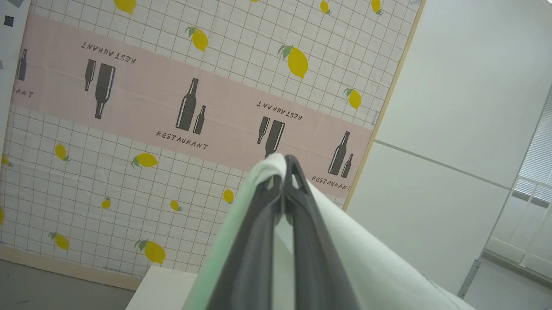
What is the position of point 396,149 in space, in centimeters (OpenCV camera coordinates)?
(64.2, 1.1, 110.5)

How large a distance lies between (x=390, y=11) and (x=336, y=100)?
39.1 cm

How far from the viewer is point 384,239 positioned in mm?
1183

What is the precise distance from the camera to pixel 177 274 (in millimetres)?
828

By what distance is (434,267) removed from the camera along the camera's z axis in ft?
4.230

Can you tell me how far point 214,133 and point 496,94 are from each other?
154.2cm

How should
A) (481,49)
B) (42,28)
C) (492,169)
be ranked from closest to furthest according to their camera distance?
(42,28) < (481,49) < (492,169)

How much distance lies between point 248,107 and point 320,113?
276mm

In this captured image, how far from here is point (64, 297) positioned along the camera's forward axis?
0.712 meters

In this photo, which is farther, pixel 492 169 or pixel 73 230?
pixel 492 169

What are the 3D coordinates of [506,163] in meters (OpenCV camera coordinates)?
(1.445, 0.103, 1.246)

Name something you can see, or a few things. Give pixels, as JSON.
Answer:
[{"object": "garment", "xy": [371, 258]}]

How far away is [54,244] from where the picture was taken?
0.761m

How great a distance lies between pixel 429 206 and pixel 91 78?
168.4 cm

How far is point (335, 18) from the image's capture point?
2.493 feet

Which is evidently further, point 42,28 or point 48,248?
point 48,248

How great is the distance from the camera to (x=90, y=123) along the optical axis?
70.4 cm

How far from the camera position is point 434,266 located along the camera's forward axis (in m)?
1.289
